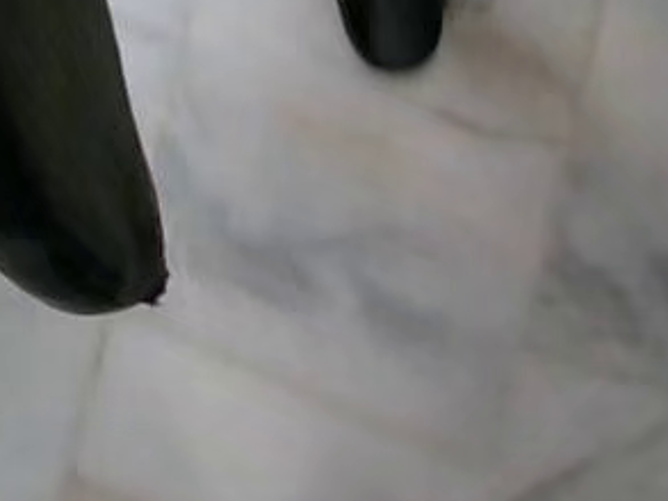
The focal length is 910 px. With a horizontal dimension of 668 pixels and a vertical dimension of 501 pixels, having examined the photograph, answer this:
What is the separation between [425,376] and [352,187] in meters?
0.142

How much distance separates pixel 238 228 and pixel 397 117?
0.135 m

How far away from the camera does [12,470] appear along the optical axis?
613mm

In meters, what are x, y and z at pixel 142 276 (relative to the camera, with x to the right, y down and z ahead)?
(-0.020, 0.003, 0.099)

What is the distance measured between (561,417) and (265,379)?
0.721ft

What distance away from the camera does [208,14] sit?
0.631 meters

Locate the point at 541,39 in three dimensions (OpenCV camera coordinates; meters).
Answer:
(0.149, -0.151, 0.663)

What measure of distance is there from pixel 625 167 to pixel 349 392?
0.263m

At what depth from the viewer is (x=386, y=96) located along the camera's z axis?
64.5 centimetres

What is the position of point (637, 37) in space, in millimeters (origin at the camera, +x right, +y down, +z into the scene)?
(224, -157, 673)

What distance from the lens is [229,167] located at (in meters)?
0.632

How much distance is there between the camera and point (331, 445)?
2.082 ft

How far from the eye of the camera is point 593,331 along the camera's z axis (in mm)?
660

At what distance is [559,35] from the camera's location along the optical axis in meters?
0.665

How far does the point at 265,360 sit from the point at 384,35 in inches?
9.17

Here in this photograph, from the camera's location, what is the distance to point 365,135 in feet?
2.110

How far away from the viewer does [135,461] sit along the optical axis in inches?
24.41

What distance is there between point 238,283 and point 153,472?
0.461ft
